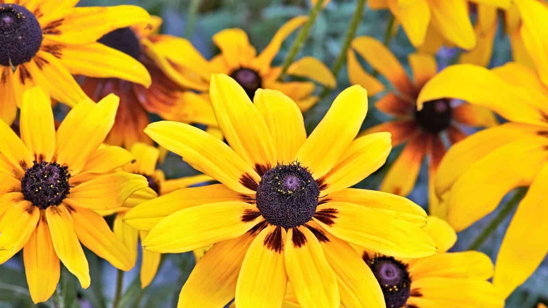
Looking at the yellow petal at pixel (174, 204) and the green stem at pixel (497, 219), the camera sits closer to the yellow petal.
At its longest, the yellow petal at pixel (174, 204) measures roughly 4 cm.
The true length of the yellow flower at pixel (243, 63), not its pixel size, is 8 cm.
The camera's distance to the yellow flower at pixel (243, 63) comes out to 42 cm.
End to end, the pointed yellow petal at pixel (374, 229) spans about 4 cm.
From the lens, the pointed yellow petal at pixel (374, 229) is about 27 cm away.
